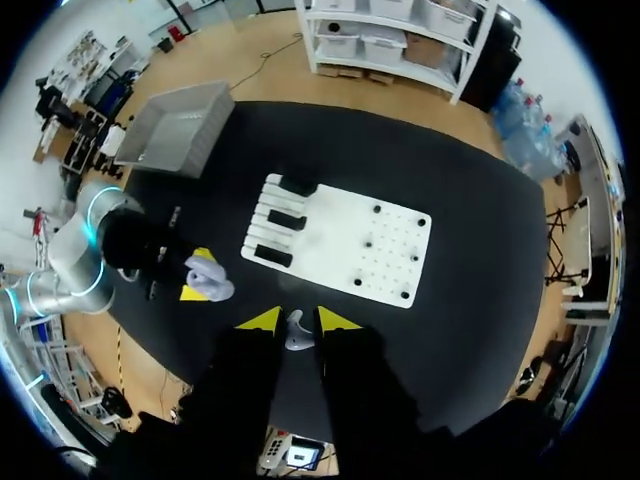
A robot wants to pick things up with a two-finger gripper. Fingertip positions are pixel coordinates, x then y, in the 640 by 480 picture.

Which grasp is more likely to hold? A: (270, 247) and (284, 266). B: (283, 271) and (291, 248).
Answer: B

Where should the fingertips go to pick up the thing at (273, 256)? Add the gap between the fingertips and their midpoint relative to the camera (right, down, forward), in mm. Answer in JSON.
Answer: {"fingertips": [[273, 268], [281, 244]], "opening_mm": 41, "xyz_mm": [-47, 37, 335]}

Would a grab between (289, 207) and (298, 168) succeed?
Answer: Yes

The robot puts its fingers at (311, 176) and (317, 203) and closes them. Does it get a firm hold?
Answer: Yes

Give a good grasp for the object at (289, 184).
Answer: [[294, 201], [305, 176]]

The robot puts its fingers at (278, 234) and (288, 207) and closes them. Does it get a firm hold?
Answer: Yes

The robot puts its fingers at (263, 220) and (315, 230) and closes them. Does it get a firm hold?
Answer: Yes

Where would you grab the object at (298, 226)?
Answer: [[285, 234], [293, 210]]

